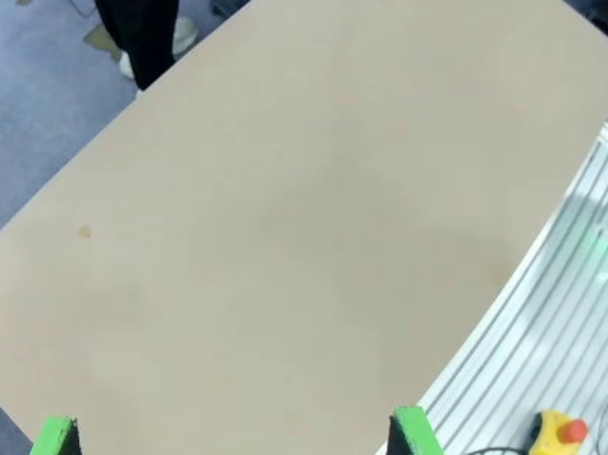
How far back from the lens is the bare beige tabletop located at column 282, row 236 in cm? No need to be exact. 76cm or so.
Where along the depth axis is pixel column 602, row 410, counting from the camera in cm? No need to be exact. Roughly 86cm.
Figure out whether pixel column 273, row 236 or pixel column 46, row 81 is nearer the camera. I'd say pixel column 273, row 236.
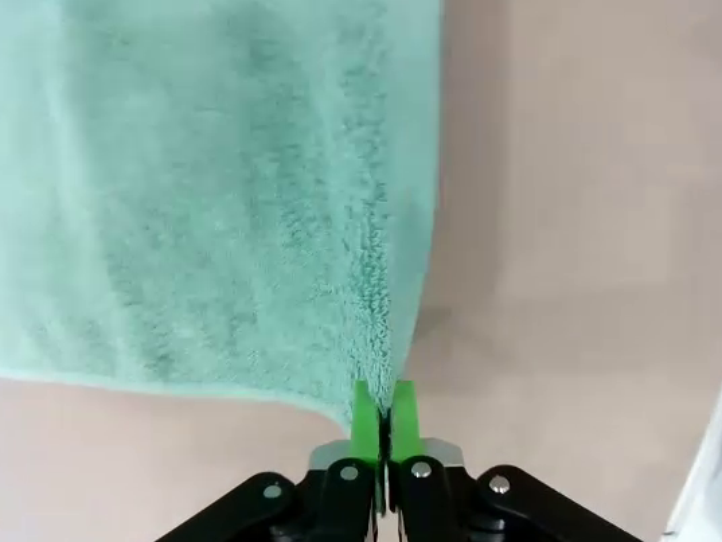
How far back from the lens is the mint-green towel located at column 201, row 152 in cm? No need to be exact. 16cm or so.
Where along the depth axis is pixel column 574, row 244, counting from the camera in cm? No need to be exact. Roughly 16cm.
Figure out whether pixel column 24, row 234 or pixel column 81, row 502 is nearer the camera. I'd say pixel column 24, row 234.
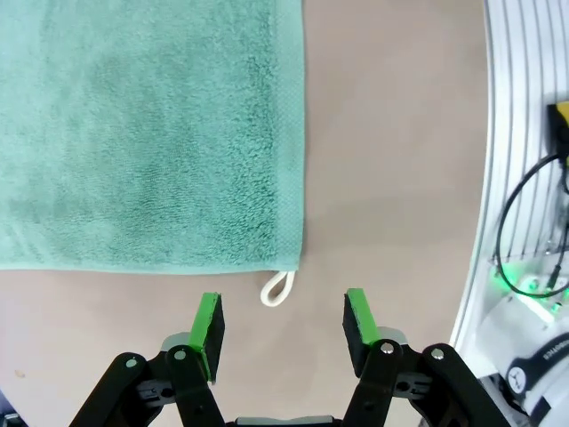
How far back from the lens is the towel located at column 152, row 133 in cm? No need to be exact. 18cm or so.
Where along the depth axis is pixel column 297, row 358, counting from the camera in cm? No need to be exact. Roughly 25cm.
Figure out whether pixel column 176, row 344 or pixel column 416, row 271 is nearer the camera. I'd say pixel column 176, row 344.
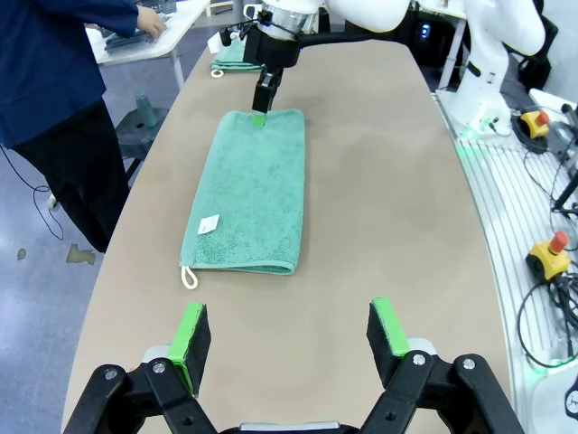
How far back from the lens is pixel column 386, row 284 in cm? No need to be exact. 43cm or so.
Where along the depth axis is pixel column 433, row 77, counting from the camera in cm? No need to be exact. Roughly 239cm.
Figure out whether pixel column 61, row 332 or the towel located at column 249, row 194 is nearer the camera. I'd say the towel located at column 249, row 194.
